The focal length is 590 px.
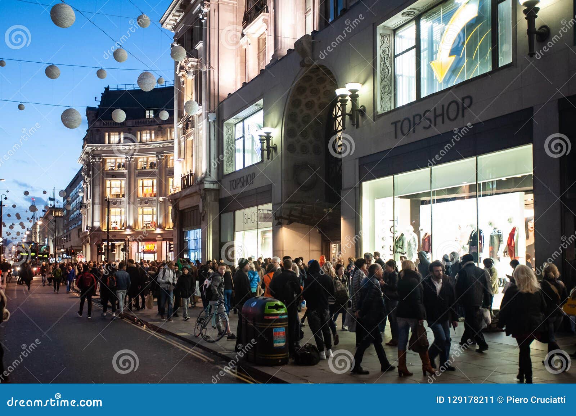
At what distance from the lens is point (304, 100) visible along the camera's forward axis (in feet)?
88.0

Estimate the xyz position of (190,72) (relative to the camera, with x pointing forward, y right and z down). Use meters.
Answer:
(40.00, -6.58, -9.16)

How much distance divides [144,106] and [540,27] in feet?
221

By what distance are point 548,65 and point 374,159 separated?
7570 mm

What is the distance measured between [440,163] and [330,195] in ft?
36.8

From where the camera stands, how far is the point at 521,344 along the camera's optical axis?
8016mm

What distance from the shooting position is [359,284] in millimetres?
10867

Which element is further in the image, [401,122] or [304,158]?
[304,158]

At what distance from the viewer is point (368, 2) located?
2050cm

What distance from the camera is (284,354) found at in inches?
408

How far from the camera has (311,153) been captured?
27.7m

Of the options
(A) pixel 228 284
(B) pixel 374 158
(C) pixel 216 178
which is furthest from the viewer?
(C) pixel 216 178

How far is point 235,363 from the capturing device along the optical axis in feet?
35.3

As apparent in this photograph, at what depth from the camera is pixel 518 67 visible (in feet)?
47.0

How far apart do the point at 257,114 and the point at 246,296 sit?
63.2 ft

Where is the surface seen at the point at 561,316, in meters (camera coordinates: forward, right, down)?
(9.62, 4.45, 1.76)

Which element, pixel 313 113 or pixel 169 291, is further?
pixel 313 113

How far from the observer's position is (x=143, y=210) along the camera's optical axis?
73562 mm

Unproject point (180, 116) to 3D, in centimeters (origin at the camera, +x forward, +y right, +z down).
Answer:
(4294, -785, -663)

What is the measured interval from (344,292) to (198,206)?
25859 millimetres

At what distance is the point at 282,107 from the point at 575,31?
15738mm
